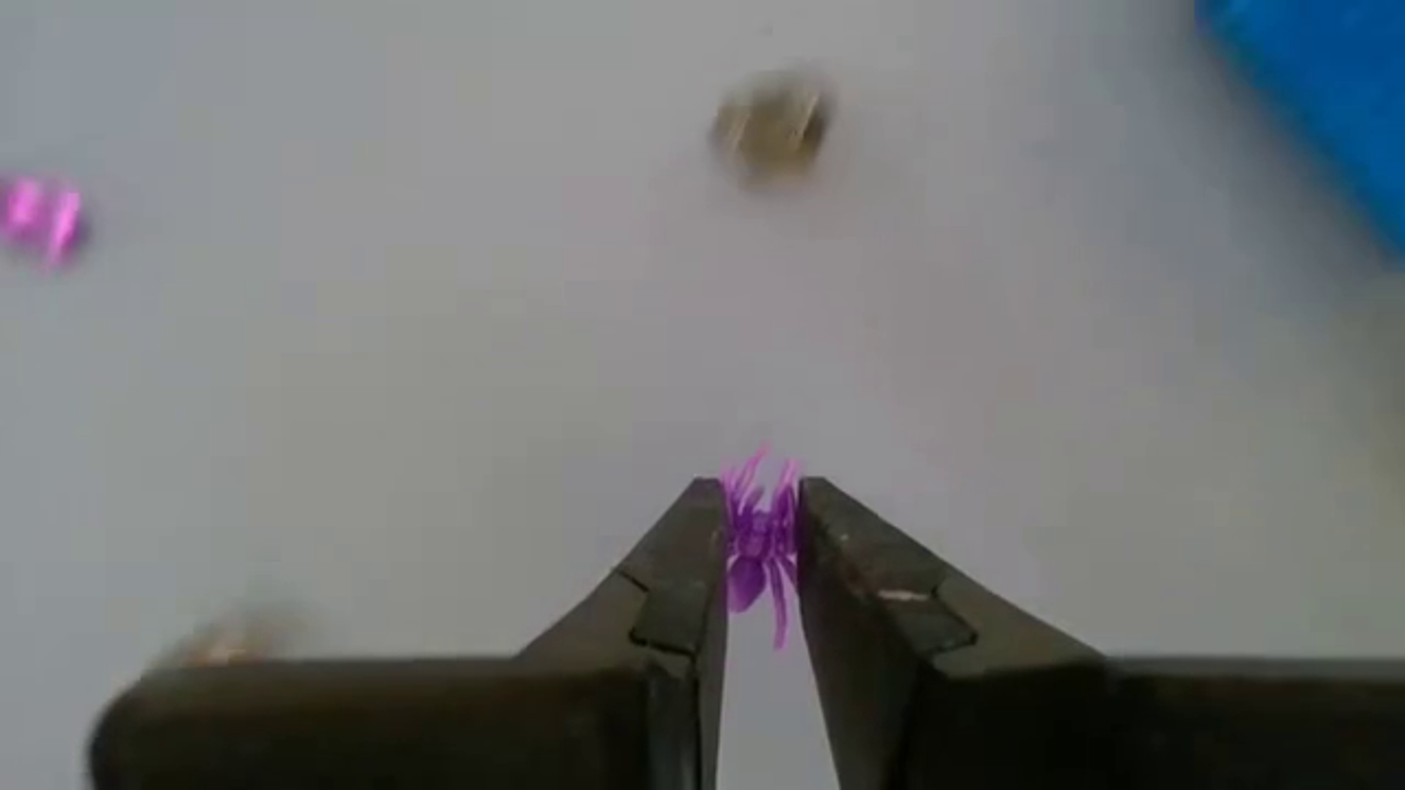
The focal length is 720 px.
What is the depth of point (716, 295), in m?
0.164
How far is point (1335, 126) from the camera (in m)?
0.165
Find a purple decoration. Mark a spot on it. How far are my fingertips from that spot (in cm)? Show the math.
Where the fingertips would meet: at (766, 514), depth ≈ 10.9 cm
Purple decoration: at (40, 207), depth ≈ 16.0 cm
Ahead = object depth - fingertip depth = 16.0 - 10.9 = 5.1 cm
Right of the fingertips ≈ -15.9 cm
Down from the fingertips ≈ -6.0 cm
Straight-line distance = sqrt(ahead^2 + right^2 + down^2) = sqrt(5.1^2 + (-15.9)^2 + (-6.0)^2) = 17.7 cm
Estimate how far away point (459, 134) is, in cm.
16.3
